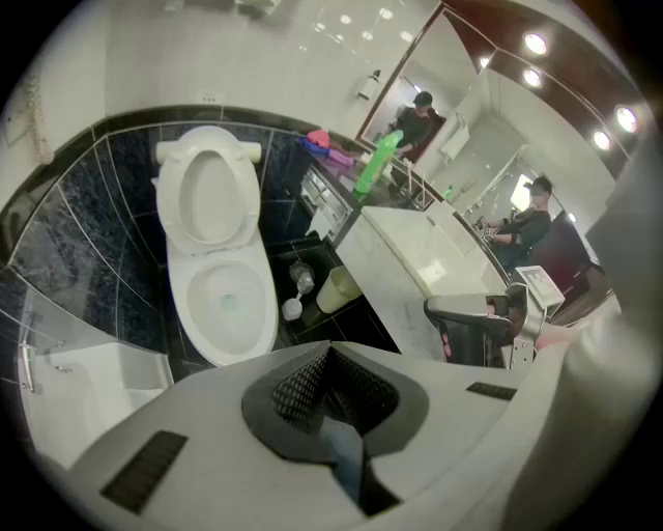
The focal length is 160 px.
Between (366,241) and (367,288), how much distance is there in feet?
0.574

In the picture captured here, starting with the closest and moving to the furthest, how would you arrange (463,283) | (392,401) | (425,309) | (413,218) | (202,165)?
(392,401) → (425,309) → (202,165) → (463,283) → (413,218)

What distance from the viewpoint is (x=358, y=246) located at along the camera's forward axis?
525 millimetres

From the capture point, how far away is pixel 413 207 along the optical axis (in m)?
0.706

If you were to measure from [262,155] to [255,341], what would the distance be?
2.696 ft

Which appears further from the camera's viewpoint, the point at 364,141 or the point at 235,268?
the point at 364,141

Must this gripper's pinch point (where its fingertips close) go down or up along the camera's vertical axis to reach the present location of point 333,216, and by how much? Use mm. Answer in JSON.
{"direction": "up", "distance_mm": 235}

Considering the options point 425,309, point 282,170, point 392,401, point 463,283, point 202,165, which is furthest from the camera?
point 282,170

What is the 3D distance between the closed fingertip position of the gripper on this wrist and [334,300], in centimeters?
80.0

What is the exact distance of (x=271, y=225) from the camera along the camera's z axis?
1.042 meters

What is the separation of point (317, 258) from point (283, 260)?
0.293m

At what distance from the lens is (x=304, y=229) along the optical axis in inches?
49.63

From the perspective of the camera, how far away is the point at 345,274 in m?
0.903

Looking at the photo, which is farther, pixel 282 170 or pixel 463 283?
pixel 282 170

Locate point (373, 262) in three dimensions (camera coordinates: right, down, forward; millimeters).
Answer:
(141, -5, 497)

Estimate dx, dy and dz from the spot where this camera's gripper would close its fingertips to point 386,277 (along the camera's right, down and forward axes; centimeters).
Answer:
(17.0, -1.2, 36.3)

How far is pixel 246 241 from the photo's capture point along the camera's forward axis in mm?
610

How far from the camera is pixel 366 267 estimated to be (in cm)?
52.7

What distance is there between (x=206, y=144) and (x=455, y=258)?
0.981 m

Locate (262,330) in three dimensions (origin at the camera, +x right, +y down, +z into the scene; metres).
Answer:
(-0.249, 0.244, 0.529)

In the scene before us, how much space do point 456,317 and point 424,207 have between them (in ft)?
2.626

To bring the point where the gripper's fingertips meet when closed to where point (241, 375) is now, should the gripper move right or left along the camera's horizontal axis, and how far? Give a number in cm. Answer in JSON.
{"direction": "left", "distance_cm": 5.3}

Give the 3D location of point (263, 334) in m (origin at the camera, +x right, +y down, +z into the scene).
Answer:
(-0.242, 0.256, 0.520)

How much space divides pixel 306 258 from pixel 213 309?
78.8cm

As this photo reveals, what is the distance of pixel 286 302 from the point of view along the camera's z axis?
0.958 metres

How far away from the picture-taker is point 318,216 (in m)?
0.600
